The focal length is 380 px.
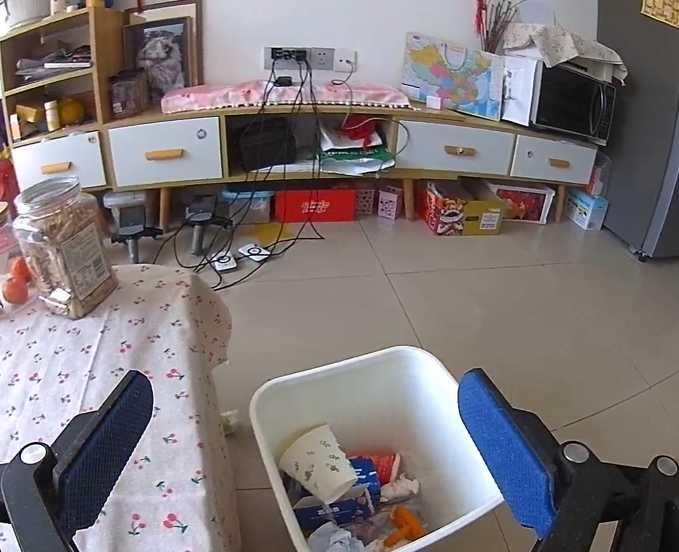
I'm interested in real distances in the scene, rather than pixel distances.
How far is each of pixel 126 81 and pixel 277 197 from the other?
0.657 metres

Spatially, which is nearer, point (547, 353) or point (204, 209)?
point (547, 353)

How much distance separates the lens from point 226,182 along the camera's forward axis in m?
1.135

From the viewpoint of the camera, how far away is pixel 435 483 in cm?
43.6

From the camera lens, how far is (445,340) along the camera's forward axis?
0.848 meters

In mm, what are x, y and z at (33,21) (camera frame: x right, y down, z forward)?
(-967, -831, 693)

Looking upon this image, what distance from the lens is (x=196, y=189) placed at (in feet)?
3.852

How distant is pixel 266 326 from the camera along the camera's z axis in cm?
85.3

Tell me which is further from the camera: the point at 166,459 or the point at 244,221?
the point at 244,221

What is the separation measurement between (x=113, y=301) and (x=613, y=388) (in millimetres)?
1020

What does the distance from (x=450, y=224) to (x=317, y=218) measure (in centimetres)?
46.5

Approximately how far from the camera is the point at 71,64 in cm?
79.0

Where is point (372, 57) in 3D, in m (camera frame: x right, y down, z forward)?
(0.140, -0.816, 1.249)

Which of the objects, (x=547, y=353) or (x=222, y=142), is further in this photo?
(x=222, y=142)

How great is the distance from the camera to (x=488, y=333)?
87.7 centimetres

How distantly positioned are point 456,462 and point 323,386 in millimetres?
184

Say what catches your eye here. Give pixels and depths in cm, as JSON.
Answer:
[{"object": "white bin", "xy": [435, 378], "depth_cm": 41.9}, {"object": "blue carton", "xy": [337, 507], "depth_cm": 42.0}, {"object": "crumpled grey tissue", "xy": [337, 543], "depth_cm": 35.6}, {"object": "paper cup", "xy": [315, 462], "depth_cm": 40.9}, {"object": "small pale scrap", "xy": [230, 417], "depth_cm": 60.9}, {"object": "red-and-white wrapper", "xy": [383, 464], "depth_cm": 49.8}]

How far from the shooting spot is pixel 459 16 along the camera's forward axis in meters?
1.177
